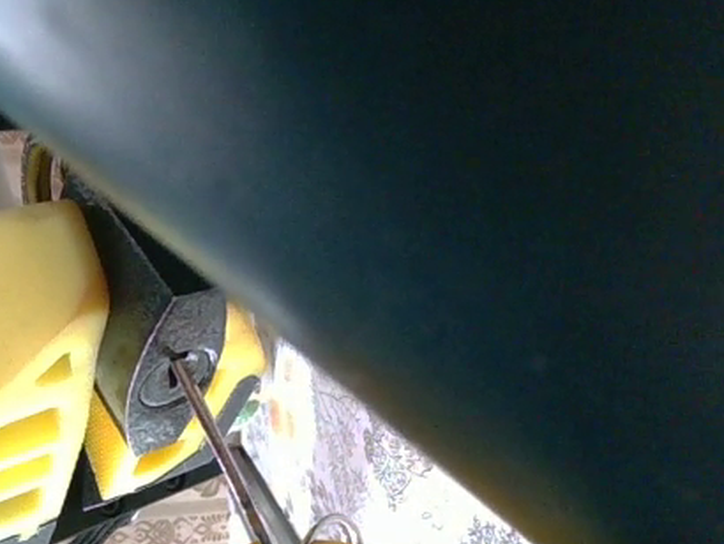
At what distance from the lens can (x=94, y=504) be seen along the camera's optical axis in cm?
13.1

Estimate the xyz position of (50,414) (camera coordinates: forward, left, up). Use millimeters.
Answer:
(92, 44, -20)

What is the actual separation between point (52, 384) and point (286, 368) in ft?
1.296

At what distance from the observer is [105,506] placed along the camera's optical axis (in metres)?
0.140

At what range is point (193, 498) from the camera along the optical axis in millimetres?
719

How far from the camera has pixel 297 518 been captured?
0.464 meters

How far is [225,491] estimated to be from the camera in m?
0.733

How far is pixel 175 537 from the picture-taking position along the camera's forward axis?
71.3 centimetres

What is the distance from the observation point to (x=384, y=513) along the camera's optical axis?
1.042 feet

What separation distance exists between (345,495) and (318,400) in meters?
0.061

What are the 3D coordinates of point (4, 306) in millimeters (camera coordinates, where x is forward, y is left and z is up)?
(83, 45, -4)

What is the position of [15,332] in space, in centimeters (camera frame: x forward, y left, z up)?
(8.2, 4.4, -0.8)

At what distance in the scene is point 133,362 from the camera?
3.43 inches

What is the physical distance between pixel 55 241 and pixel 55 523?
65 mm

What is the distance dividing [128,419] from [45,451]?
0.052 feet

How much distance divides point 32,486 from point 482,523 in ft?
0.552

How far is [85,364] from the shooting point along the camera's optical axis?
0.088 m
